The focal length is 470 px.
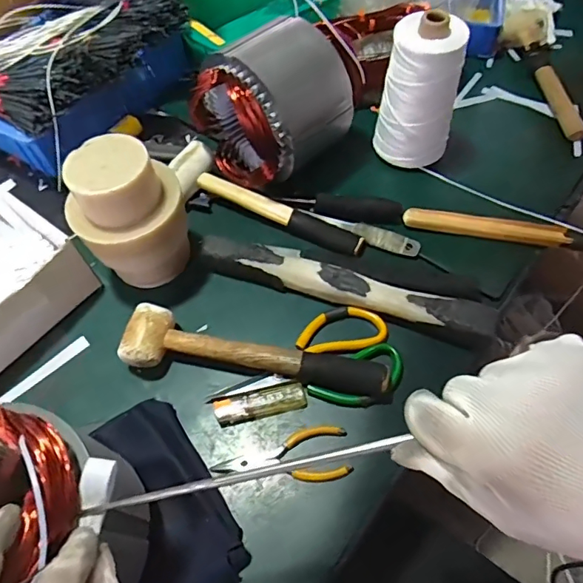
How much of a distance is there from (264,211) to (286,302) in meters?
0.116

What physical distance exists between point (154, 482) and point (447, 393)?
0.276 metres

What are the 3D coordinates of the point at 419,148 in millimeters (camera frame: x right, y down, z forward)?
(156, -174, 576)

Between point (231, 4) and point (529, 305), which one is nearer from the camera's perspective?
point (231, 4)

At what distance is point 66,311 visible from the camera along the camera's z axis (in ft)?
1.666

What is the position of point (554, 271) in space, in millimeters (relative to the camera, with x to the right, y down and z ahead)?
(576, -43, 1040)

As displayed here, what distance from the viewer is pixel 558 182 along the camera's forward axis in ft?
1.953

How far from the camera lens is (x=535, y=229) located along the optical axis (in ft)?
1.757

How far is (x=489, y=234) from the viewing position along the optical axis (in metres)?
0.542

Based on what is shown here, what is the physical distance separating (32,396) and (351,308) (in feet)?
1.084

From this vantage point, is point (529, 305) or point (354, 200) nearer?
point (354, 200)

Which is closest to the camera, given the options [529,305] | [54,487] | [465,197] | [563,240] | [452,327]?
[54,487]

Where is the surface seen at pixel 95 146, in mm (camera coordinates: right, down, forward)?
(-185, -137, 449)

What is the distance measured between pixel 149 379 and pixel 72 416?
7.7cm

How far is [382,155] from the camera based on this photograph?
0.614 metres

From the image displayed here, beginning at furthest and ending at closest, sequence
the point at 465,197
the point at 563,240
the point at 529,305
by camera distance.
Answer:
the point at 529,305 > the point at 465,197 > the point at 563,240

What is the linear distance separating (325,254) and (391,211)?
0.303 ft

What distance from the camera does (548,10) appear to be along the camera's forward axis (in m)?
0.766

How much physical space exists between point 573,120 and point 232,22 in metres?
0.556

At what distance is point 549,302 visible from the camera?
113.8 cm

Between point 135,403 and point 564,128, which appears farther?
point 564,128

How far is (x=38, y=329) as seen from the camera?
1.595 ft

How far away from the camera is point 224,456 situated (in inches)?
17.28
